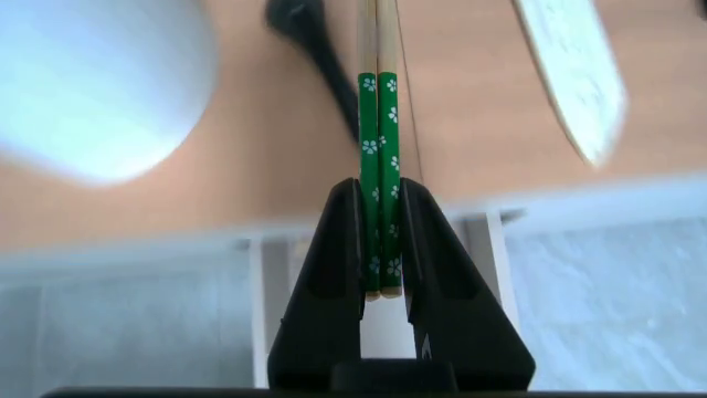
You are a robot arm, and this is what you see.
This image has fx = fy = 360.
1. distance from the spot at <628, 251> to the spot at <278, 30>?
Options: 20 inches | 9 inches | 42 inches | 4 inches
42 inches
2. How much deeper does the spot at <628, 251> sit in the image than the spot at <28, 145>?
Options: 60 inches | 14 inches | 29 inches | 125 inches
29 inches
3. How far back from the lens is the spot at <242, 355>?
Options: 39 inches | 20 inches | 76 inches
39 inches
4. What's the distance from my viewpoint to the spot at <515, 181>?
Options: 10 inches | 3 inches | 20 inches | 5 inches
10 inches
